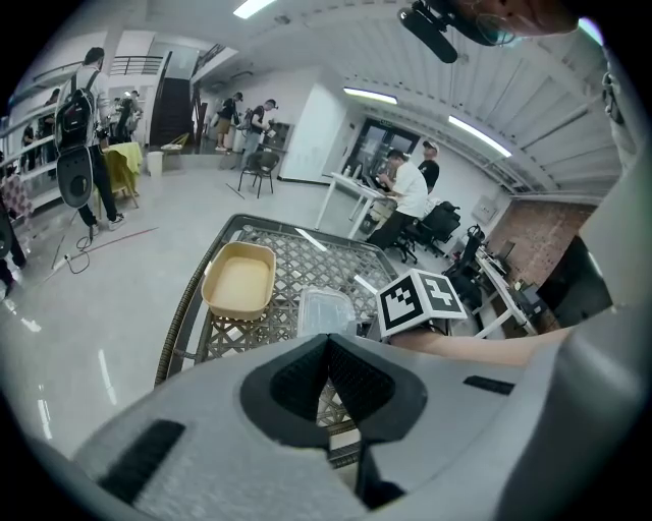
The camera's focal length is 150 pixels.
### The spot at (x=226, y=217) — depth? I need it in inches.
59.4 in

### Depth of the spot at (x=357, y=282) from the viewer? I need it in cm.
45.7 cm

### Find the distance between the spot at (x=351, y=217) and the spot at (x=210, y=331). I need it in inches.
115.4 in

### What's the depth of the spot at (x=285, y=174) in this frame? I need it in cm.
324.0 cm

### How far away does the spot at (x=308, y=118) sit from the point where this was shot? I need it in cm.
261.8 cm

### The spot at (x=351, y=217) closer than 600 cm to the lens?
Yes

